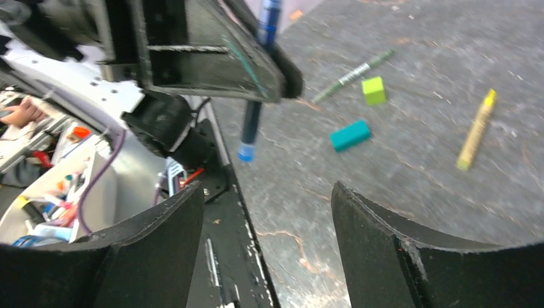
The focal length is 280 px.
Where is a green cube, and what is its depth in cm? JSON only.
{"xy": [374, 90], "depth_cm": 36.6}
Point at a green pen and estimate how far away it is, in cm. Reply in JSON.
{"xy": [352, 76], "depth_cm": 42.8}
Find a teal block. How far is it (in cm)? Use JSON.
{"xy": [349, 135], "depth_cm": 36.1}
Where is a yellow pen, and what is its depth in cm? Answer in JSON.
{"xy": [476, 128], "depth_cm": 29.0}
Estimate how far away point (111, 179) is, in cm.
58.1
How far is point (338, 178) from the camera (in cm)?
34.9
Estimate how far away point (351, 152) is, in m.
0.360
